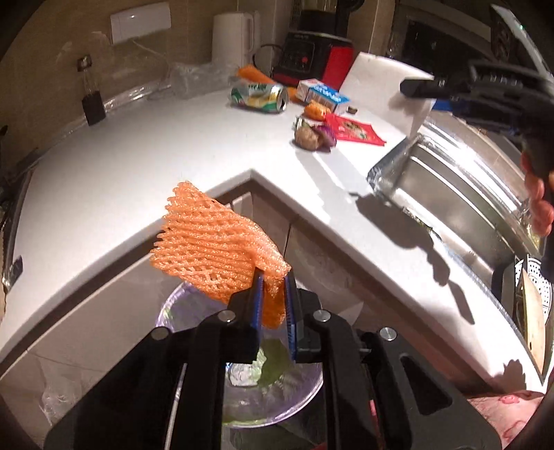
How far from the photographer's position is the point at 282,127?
348 millimetres

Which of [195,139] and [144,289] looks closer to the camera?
[144,289]

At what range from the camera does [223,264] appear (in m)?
0.12

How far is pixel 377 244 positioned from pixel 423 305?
8.3 cm

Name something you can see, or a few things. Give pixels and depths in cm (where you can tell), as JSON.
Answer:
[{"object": "orange foam fruit net", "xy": [215, 249]}, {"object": "clear bag", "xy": [277, 391]}, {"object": "white counter", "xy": [139, 166], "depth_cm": 26.0}]

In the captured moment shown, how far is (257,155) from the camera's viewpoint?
28.4 cm

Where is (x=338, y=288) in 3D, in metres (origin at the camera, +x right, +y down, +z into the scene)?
(0.089, 0.086, 0.270)

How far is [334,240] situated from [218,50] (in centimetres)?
68.2

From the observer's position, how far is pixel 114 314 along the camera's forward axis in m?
0.24

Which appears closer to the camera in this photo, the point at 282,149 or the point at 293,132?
the point at 282,149

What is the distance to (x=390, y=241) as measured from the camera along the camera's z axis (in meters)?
0.21

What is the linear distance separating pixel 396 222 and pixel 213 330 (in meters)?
0.23

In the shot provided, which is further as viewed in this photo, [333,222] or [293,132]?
[293,132]

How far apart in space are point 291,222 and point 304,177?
61mm

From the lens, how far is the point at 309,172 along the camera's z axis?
0.880 ft

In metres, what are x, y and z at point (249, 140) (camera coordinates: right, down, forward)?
(-0.037, -0.130, 0.309)

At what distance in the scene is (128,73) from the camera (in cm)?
41.8

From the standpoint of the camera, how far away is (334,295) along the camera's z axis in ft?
0.95
